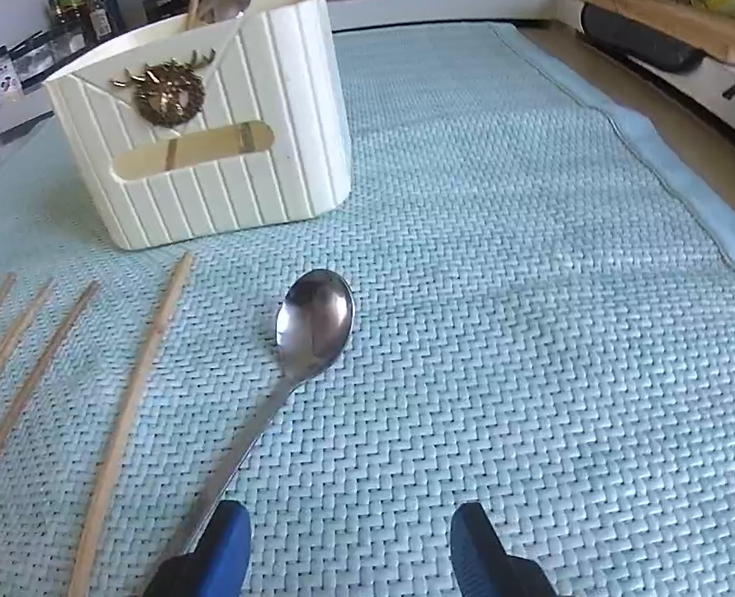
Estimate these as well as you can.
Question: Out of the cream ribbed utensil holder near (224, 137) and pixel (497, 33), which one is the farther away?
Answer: Pixel (497, 33)

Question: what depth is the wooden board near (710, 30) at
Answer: 376 millimetres

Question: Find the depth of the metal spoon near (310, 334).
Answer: 197 millimetres

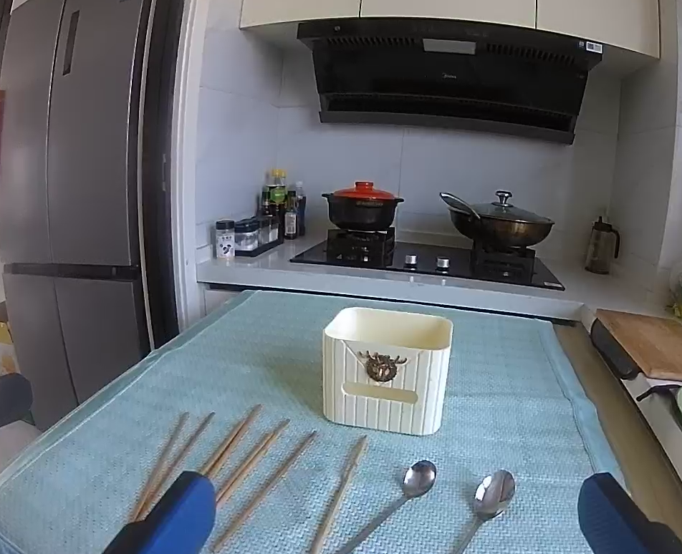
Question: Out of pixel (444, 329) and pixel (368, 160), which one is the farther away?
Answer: Pixel (368, 160)

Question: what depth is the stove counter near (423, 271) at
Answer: 1138 millimetres

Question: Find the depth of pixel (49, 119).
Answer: 1175 millimetres

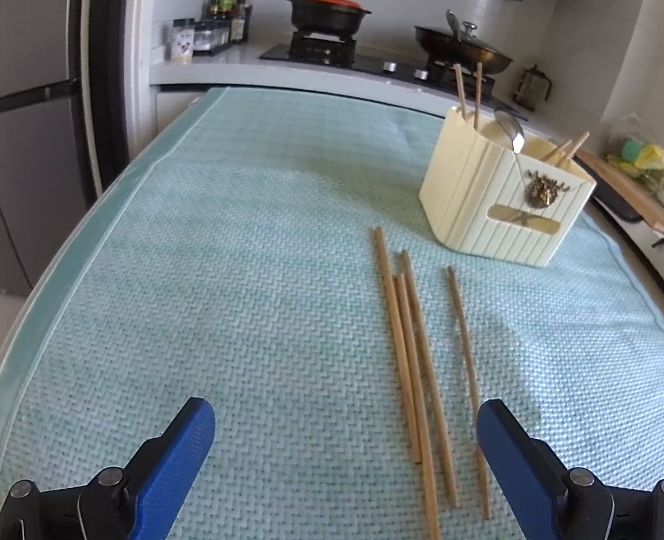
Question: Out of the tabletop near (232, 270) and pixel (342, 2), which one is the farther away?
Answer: Pixel (342, 2)

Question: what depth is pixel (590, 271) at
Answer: 405 millimetres

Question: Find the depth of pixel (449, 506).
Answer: 163 millimetres

